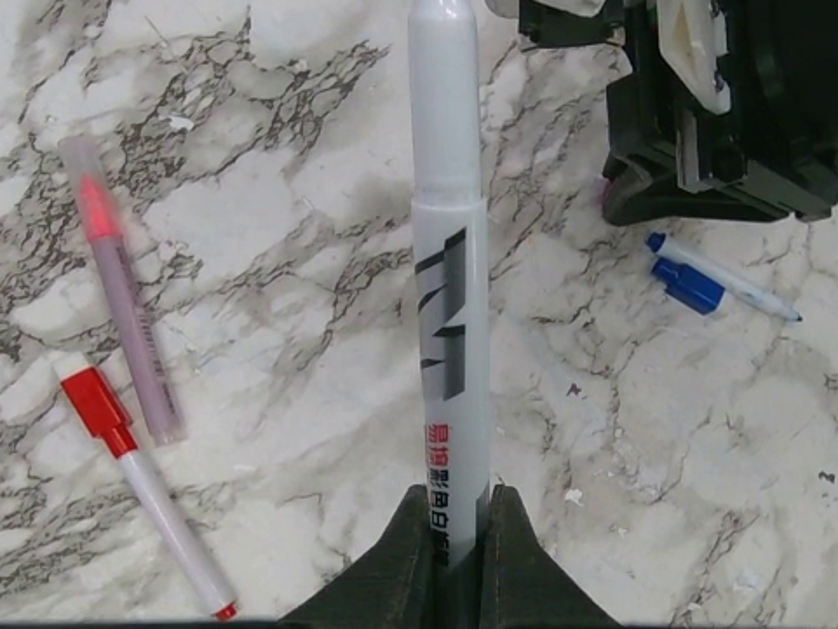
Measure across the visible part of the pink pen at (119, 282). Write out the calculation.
Physical size: about 12.1 cm
Edges: (74, 137), (170, 441)
Size in the image = sqrt((170 - 74)^2 + (441 - 137)^2) = 319 px
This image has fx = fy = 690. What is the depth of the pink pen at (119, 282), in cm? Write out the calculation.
Distance from the camera = focal length * physical size / size in the image = 690 * 12.1 / 319 = 26.2 cm
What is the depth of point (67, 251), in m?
0.257
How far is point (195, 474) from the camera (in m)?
0.263
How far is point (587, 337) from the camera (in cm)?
30.7
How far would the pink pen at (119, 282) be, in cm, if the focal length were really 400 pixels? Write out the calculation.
Distance from the camera = focal length * physical size / size in the image = 400 * 12.1 / 319 = 15.2 cm
